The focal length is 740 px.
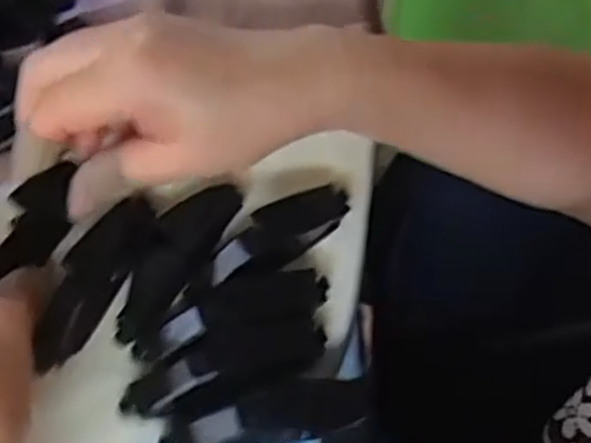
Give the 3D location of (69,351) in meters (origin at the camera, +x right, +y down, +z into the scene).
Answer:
(-0.087, 0.050, 0.281)

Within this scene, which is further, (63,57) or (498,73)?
(498,73)

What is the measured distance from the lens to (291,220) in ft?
1.008

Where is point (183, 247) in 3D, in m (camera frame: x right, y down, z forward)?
(-0.047, 0.011, 0.307)

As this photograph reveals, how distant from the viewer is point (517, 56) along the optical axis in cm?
34.6

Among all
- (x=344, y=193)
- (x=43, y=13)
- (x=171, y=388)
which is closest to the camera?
(x=171, y=388)

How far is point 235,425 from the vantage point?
0.264 metres

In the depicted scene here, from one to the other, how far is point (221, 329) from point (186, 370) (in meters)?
0.020

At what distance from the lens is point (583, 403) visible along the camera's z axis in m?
0.351

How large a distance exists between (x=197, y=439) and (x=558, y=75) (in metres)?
0.231

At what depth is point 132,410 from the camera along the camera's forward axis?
0.272m

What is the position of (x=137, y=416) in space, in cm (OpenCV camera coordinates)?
(-5.8, 7.2, 27.1)

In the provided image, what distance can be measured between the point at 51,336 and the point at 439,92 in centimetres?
19.0

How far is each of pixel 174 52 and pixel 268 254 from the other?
0.087m

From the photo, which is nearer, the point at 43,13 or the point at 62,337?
the point at 62,337

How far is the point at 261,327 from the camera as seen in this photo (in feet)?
0.928

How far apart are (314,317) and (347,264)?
1.35 inches

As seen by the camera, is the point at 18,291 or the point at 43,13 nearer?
the point at 18,291

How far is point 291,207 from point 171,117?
64 mm

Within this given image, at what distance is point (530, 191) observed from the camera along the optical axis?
14.75 inches

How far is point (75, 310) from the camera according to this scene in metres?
0.281

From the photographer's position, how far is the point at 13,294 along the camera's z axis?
275 millimetres

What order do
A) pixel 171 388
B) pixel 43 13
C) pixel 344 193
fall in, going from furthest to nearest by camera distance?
pixel 43 13 > pixel 344 193 > pixel 171 388
